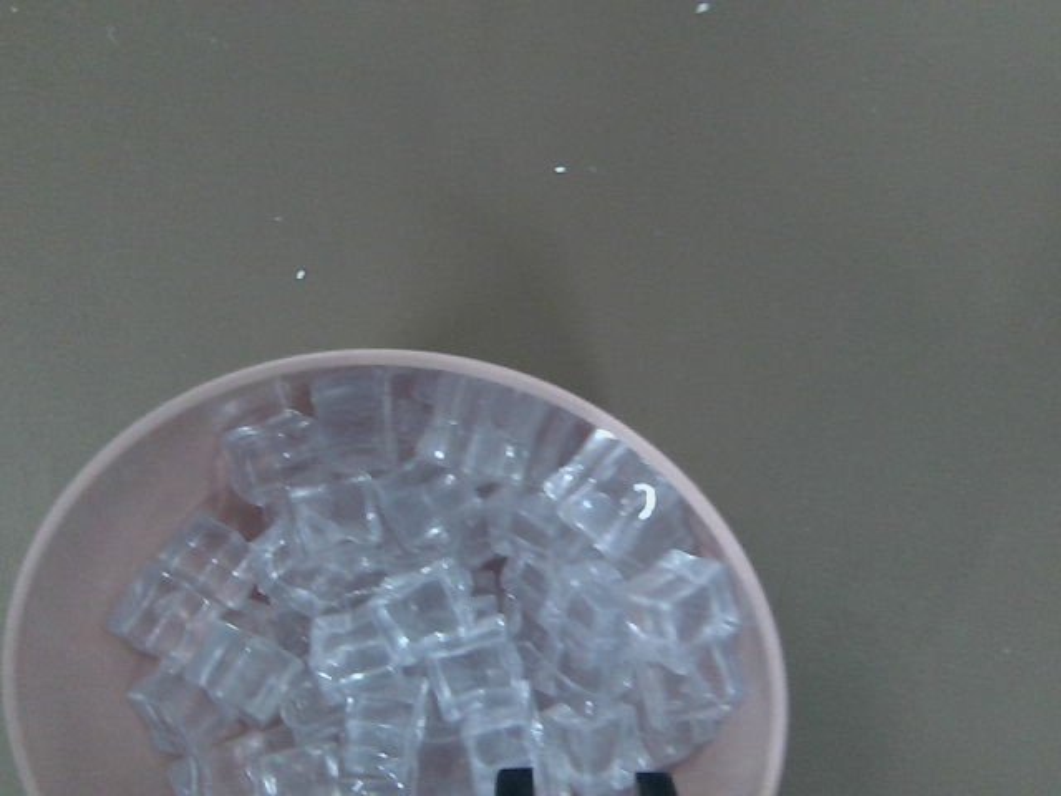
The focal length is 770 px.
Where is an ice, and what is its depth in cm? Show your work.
Location: (244, 672)
Endpoints: (202, 643), (283, 696)
Span in pixels = √((283 − 202)² + (696 − 643)²) = 97 px
Actual span ≈ 3.0 cm
Depth = focal length × actual span / span in pixels = 770 × 3.0 / 97 = 23.8 cm
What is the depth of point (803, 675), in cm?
28.2
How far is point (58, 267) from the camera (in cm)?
25.9
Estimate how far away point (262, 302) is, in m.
0.260
